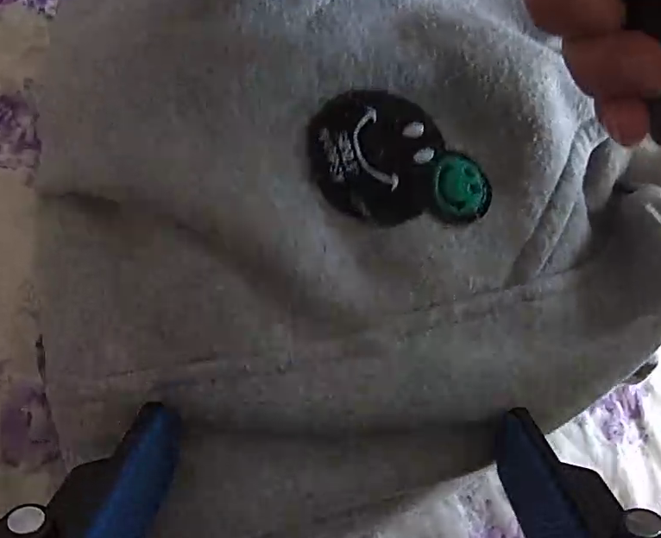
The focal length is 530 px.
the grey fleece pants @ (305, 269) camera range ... 4.7 in
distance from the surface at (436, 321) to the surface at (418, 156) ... 1.7 in
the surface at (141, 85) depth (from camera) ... 5.2 in
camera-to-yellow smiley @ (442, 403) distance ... can't see any yellow smiley
